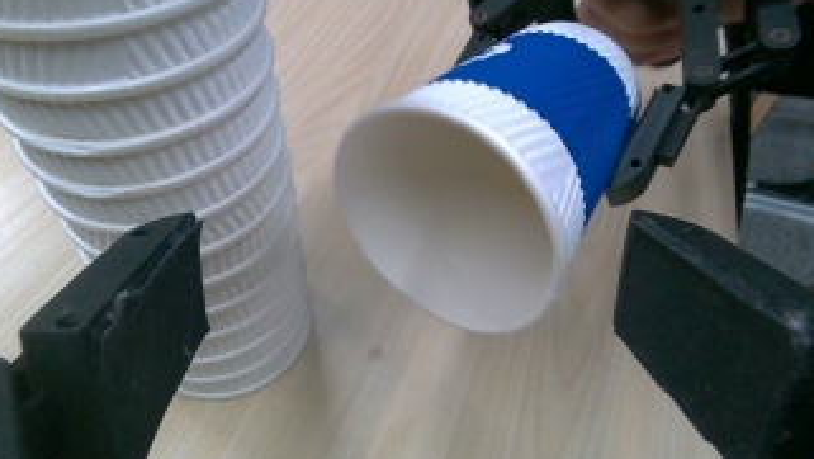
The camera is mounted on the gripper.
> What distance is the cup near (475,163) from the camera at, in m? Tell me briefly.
The camera sees the cup near (475,163) at a depth of 0.149 meters.
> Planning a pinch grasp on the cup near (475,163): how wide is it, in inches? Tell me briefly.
The real-world width of the cup near (475,163) is close to 2.5 inches.
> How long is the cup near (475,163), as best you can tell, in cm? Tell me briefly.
In the real world, the longest dimension of the cup near (475,163) is about 9.3 centimeters.
